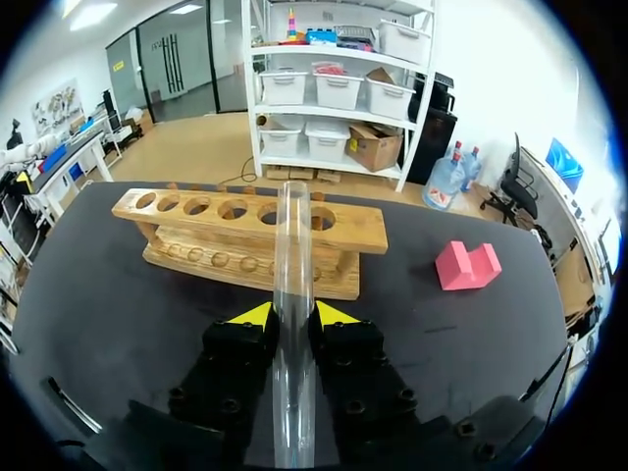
Is the camera more than 24 centimetres away from point <177, 335>? Reply YES or NO.
NO.
At what distance from the camera does point <243, 274> appear, in centimeters? Say it as you would aloud.
Eighteen centimetres.
what depth is point <349, 264> at
Report lengths in centimeters. Say it as you would aloud.
Sixteen centimetres.
How far from the camera would you say point <181, 312> is, in centimeters? Say it as you would aloud.
Seventeen centimetres.
Point <339, 193> is how far from the camera, in centimeters? Say it as you would aloud.
One hundred forty-nine centimetres.
Out of point <353, 117> and point <318, 169>, which one is the farther away?
Point <318, 169>.
